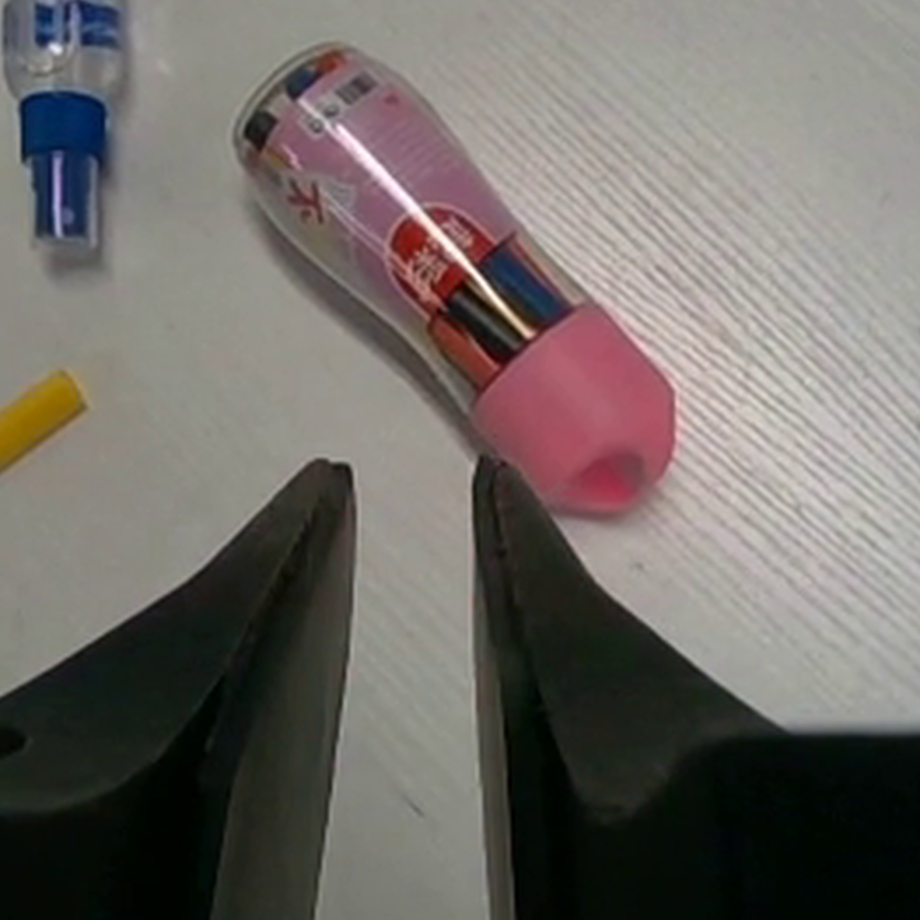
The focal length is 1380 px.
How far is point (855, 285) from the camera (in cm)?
35.5
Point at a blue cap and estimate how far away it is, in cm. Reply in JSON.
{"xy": [61, 127], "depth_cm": 36.3}
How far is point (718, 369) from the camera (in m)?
0.35
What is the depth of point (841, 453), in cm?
34.6
